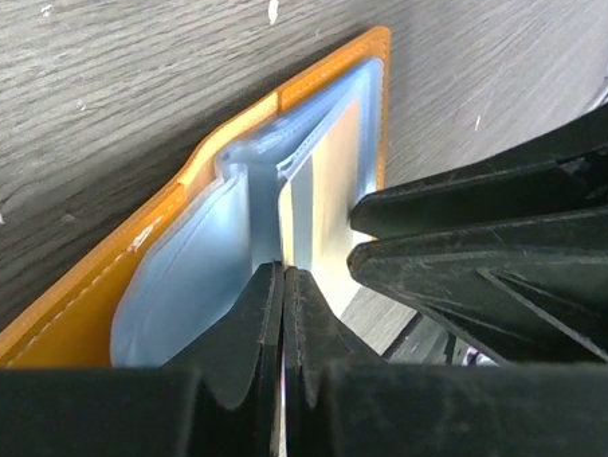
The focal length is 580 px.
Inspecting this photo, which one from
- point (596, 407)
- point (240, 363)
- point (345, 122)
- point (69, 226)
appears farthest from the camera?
point (345, 122)

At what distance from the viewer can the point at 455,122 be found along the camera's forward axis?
27.5 centimetres

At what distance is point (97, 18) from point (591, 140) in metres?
0.139

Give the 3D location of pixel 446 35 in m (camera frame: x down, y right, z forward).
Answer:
(-0.078, 0.057, 0.232)

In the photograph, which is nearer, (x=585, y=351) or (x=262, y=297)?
(x=262, y=297)

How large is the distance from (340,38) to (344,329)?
0.333 ft

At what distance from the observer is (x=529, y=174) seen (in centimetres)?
17.3

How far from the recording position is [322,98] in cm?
15.9

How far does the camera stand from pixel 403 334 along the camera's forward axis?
323mm

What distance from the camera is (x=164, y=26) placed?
117 mm

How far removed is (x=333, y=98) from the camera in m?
0.161

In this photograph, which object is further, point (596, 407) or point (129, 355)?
point (129, 355)

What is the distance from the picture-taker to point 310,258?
0.167 metres

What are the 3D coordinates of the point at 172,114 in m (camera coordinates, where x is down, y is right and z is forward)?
(-0.025, -0.029, 0.127)

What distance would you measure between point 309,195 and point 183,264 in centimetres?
4.1

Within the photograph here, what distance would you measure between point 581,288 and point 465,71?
0.422ft

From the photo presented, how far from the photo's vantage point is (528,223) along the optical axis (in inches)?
6.26

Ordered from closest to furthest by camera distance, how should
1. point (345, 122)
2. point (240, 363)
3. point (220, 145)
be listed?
1. point (240, 363)
2. point (220, 145)
3. point (345, 122)

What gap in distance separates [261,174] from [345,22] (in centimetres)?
6.1

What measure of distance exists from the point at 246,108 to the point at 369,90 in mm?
49

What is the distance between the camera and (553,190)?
0.177 metres

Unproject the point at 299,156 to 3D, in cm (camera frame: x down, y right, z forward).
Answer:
(-1.8, -0.1, 14.6)

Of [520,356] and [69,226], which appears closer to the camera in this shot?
[69,226]
